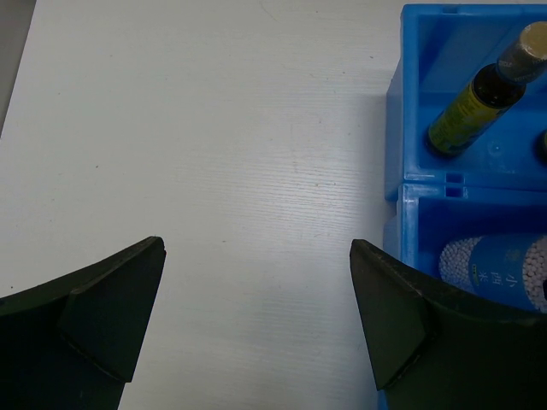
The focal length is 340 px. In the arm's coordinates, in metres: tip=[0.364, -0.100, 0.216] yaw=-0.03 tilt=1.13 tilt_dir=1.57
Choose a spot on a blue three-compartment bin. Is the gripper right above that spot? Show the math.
Blue three-compartment bin: pixel (487, 191)
Spot straight below the gripper: (275, 272)
Error right in the image ≈ 0.156 m
Error up in the image ≈ 0.048 m
Image right, in the arm's axes = (cos(yaw), sin(yaw)) = (cos(-0.03), sin(-0.03)) = (1.000, -0.030)
Image up, in the arm's axes = (-sin(yaw), cos(yaw)) = (0.030, 1.000)
Move = error right × image right + error up × image up = 0.156 × (1.000, -0.030) + 0.048 × (0.030, 1.000) = (0.157, 0.043) m
New position = tip + move = (0.364, -0.100) + (0.157, 0.043) = (0.521, -0.057) m
Length of the move = √(0.157² + 0.043²) = 0.163 m
Lined up (within 0.02 m)? 0.163 ≥ 0.02, so no
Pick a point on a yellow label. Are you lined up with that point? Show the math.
Yellow label: pixel (466, 119)
Spot straight below the gripper: (275, 272)
Error right in the image ≈ 0.164 m
Error up in the image ≈ 0.120 m
Image right, in the arm's axes = (cos(yaw), sin(yaw)) = (cos(-0.03), sin(-0.03)) = (1.000, -0.030)
Image up, in the arm's axes = (-sin(yaw), cos(yaw)) = (0.030, 1.000)
Move = error right × image right + error up × image up = 0.164 × (1.000, -0.030) + 0.120 × (0.030, 1.000) = (0.168, 0.115) m
New position = tip + move = (0.364, -0.100) + (0.168, 0.115) = (0.532, 0.015) m
Length of the move = √(0.168² + 0.115²) = 0.204 m
Lined up (within 0.02 m)? 0.204 ≥ 0.02, so no
